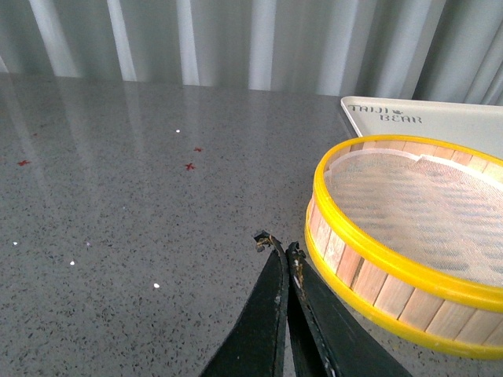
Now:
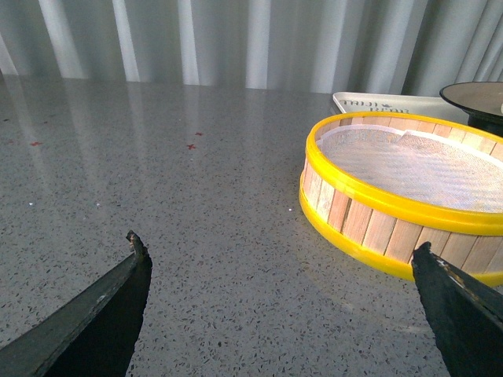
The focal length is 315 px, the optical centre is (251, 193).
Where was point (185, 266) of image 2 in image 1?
[181, 328]
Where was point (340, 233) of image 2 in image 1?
[350, 289]
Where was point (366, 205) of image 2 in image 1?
[381, 268]
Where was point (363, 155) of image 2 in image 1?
[374, 185]
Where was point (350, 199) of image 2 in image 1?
[362, 258]
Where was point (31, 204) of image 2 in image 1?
[15, 244]
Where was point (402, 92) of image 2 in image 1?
[413, 95]
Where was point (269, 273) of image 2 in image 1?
hidden
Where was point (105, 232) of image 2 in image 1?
[95, 281]
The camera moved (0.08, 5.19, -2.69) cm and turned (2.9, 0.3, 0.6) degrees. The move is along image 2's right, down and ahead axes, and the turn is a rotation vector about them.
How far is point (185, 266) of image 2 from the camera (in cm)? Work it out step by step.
Same point in image 1: (181, 328)
Lens distortion: small
With the camera's turn undone = (181, 328) rotated by (-2.9, -0.3, -0.6) degrees = (179, 348)
Shift in y = 348 - 266 = 82 px
Pixels from centre = 348 - 193 = 155 px
Depth = (focal length × move down - pixels from centre × move ahead) / shift = (315 × 5.19 - 155 × (-2.69)) / 82 = (1634.85 - (-416.95)) / 82 = 2051.8 / 82 = 25.0 cm
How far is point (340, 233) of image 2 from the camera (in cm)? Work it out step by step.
Same point in image 1: (350, 289)
Lens distortion: small
With the camera's turn undone = (350, 289) rotated by (-2.9, -0.3, -0.6) degrees = (351, 305)
Shift in y = 305 - 233 = 72 px
Pixels from centre = 305 - 193 = 112 px
Depth = (focal length × move down - pixels from centre × move ahead) / shift = (315 × 5.19 - 112 × (-2.69)) / 72 = (1634.85 - (-301.28)) / 72 = 1936.13 / 72 = 26.9 cm
